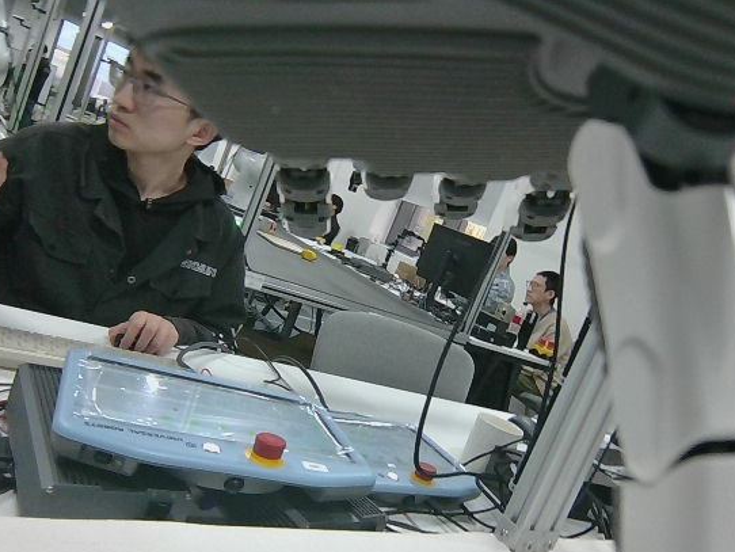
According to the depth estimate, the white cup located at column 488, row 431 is 106.2 cm from the camera.
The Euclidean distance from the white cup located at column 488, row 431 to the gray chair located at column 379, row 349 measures 45.1 cm.
